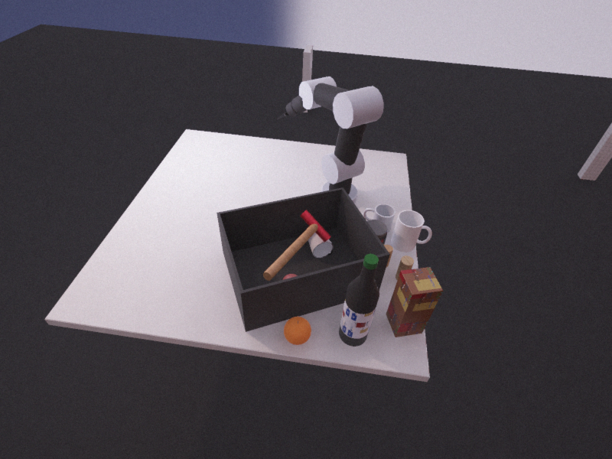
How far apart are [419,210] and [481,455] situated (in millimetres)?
1558

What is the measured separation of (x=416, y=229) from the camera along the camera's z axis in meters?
1.155

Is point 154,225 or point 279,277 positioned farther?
point 154,225

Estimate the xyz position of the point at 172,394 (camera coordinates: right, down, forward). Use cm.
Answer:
(-60.1, 74.2, 168.0)

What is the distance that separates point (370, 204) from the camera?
1.395 metres

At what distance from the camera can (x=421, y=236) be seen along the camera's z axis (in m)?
2.487

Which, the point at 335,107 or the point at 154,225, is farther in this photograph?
the point at 154,225

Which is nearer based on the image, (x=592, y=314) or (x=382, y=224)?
(x=382, y=224)

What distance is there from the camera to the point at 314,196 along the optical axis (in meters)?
1.157

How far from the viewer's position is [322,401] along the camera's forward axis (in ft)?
5.536

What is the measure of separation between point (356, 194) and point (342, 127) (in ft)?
1.018

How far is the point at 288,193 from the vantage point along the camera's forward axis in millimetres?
1423

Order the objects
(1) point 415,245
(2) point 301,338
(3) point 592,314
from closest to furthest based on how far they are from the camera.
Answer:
1. (2) point 301,338
2. (1) point 415,245
3. (3) point 592,314

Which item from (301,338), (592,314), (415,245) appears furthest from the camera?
(592,314)

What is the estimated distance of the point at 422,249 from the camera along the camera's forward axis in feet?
7.875

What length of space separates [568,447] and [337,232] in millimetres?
1404

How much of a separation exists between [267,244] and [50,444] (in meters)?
1.265

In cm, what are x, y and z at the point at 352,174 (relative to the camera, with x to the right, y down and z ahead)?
(16.0, -19.2, 129.4)

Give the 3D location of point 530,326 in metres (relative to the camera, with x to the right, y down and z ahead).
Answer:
(1.216, 0.524, 2.022)

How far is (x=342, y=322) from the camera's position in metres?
0.947

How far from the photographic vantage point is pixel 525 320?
2.045 metres

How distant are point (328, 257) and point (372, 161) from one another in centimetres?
60.1

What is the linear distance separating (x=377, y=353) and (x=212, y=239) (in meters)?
0.628
